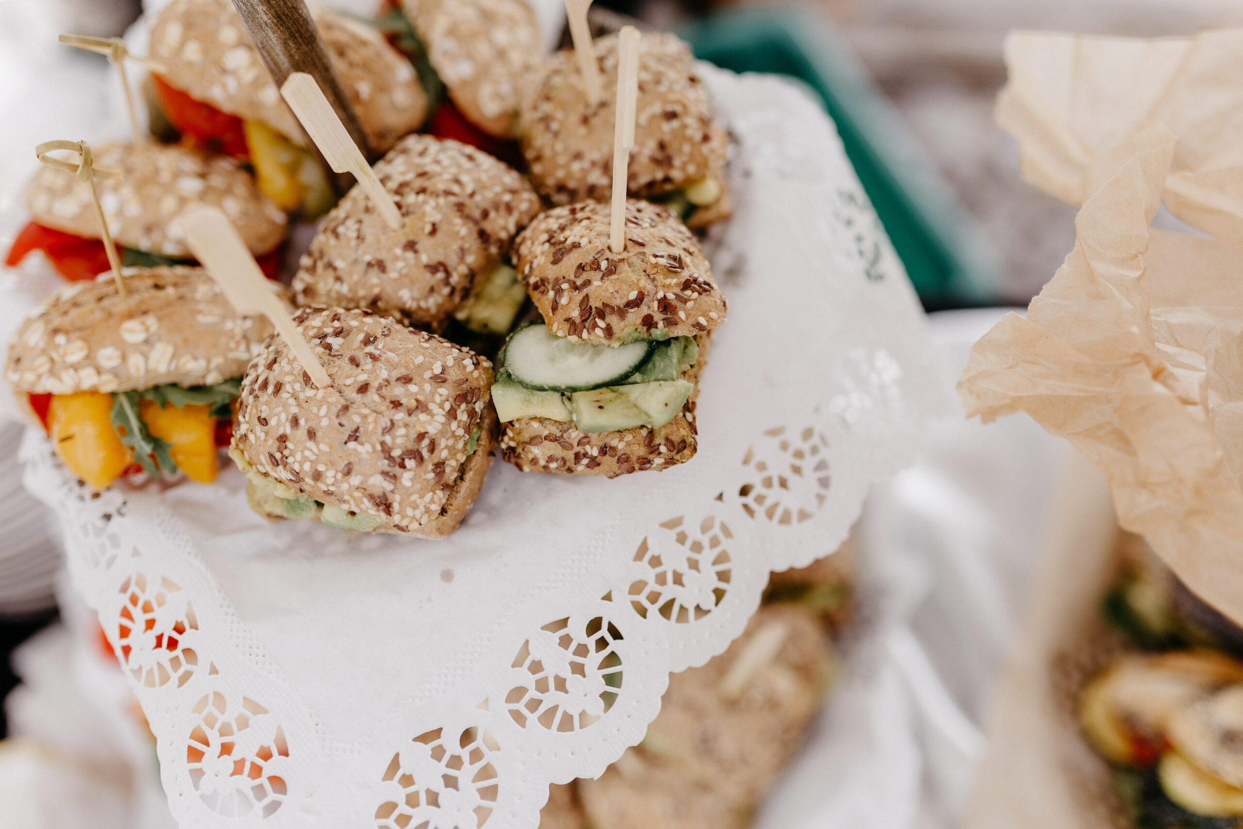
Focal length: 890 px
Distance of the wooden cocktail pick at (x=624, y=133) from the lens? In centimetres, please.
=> 18.8
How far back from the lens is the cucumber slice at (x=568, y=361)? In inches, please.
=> 8.3
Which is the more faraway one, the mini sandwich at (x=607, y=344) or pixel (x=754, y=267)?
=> pixel (x=754, y=267)
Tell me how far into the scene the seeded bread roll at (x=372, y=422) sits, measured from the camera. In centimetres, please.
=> 20.7
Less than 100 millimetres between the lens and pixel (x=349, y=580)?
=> no
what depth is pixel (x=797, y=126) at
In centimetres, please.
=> 27.1
